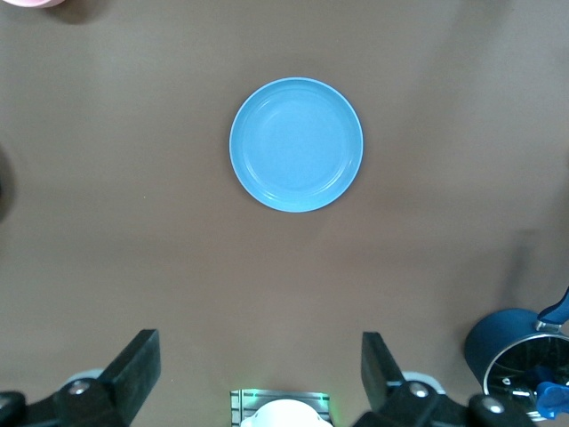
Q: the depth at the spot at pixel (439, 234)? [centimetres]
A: Roughly 56.9cm from the viewpoint.
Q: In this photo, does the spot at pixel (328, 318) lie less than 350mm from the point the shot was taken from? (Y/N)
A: N
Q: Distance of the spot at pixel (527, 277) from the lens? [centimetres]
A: I'd say 58.6cm.
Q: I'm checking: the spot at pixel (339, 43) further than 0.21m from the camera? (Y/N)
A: Y
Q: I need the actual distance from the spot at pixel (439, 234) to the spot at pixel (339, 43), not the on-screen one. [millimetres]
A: 340mm
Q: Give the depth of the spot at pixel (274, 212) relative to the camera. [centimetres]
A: Around 56.7cm.
